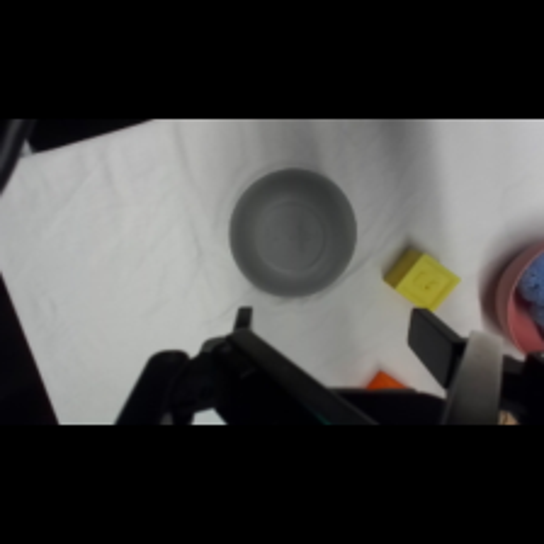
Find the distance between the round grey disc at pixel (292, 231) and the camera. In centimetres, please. About 34.6 cm
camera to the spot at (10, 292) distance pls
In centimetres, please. About 45.4 cm
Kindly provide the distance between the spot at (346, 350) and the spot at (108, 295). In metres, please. About 0.364 m
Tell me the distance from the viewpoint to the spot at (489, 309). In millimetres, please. About 400 mm
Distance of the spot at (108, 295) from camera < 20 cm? No
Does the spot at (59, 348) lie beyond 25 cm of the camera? Yes
